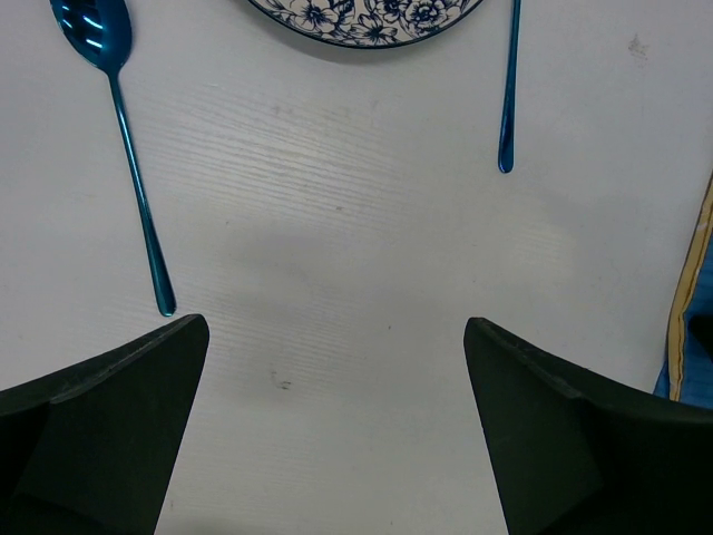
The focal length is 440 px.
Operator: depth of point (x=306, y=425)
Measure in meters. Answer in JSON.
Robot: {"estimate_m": 0.315}
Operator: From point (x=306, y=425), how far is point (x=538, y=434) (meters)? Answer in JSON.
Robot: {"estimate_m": 0.246}
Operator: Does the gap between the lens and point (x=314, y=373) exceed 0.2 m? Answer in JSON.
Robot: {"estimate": true}
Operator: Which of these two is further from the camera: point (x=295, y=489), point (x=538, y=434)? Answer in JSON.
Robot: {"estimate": "point (x=295, y=489)"}
